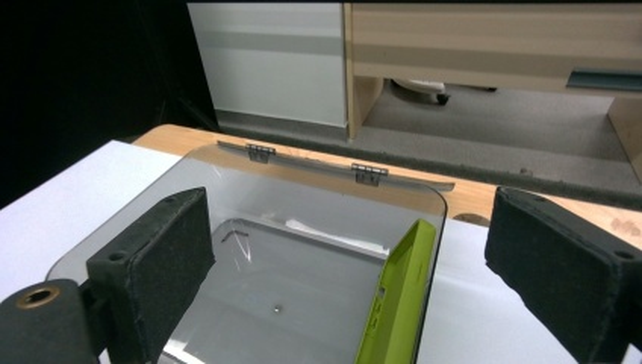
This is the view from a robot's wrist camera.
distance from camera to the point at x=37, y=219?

about 1.3ft

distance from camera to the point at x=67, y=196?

about 1.4ft

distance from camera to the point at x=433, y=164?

about 4.7ft

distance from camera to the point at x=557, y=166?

about 4.5ft

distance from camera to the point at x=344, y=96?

about 4.9ft

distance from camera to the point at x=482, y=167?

about 4.6ft

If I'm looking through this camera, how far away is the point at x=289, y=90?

about 5.2ft

